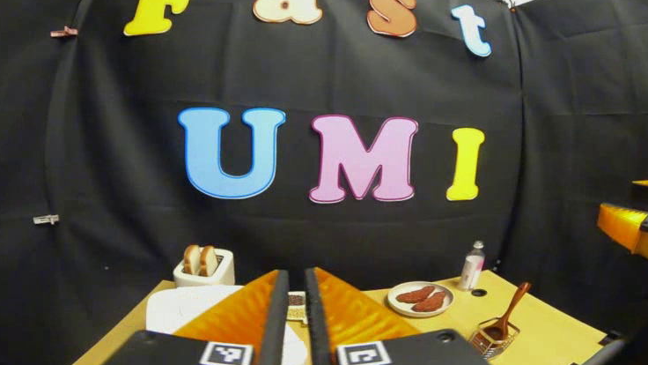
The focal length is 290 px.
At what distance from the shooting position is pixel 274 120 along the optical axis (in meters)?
0.823

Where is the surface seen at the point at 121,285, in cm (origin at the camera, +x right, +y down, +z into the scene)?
(-68.2, 44.7, 74.8)

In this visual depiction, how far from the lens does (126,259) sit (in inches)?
29.61

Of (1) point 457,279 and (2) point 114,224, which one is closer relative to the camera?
(2) point 114,224

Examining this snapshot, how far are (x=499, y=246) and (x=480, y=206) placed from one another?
28.4 centimetres

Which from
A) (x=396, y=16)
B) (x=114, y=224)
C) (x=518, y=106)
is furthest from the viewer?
(x=518, y=106)

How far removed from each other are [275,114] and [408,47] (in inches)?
21.75

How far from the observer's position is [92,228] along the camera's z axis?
0.702 m

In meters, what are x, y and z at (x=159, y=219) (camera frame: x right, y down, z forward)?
(-0.505, 0.150, 0.771)

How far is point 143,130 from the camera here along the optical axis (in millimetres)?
731

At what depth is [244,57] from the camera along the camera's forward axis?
77.8 cm

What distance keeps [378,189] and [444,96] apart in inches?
17.68

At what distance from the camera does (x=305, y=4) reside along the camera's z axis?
798 millimetres

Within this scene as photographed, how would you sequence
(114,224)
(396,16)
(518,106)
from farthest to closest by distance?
(518,106)
(396,16)
(114,224)

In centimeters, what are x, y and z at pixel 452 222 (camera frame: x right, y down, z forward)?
(47.9, 18.1, 96.7)

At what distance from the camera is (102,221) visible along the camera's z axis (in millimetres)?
716

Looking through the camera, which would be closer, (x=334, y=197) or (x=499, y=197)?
(x=334, y=197)

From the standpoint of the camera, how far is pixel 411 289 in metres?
0.837

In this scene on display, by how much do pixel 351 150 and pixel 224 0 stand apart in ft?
2.402

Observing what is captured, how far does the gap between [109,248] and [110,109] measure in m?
0.531

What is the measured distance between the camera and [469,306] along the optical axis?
2.278 ft

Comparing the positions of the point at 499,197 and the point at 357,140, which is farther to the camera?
the point at 499,197

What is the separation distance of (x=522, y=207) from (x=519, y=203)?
0.096 ft
